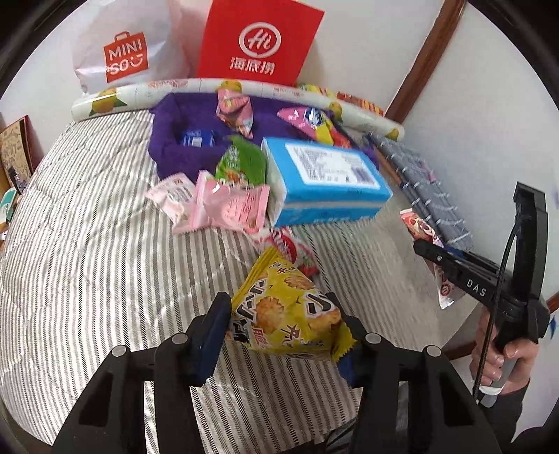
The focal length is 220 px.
> Is it the point at column 255, row 121 or the point at column 177, row 126 that's farther from the camera?
[A] the point at column 177, row 126
[B] the point at column 255, row 121
B
> For this photo, is the point at column 379, row 158 or the point at column 180, row 109 closer to the camera?
[A] the point at column 180, row 109
[B] the point at column 379, row 158
A
> distance from camera to the point at column 341, row 195?
[A] 8.4in
[B] 17.3in
A
> How far is the point at column 390, row 253 from me, looking through this camera?
[A] 6.2in
[B] 10.3in
B
> Compute the norm of the vector from the point at column 255, row 121 to the point at column 179, row 169.
[A] 4.4in
[B] 15.0in
[C] 8.1in
C
> At what distance from the camera does the point at column 179, row 169 appear?
[A] 8.3in
[B] 17.6in
[C] 3.9in
A
